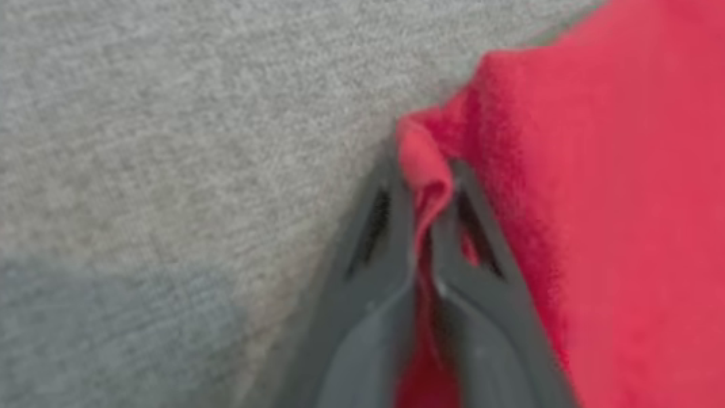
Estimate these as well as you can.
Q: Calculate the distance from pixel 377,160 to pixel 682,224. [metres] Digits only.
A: 0.059
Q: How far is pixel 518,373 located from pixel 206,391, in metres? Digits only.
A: 0.041
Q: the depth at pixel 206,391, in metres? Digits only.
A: 0.089
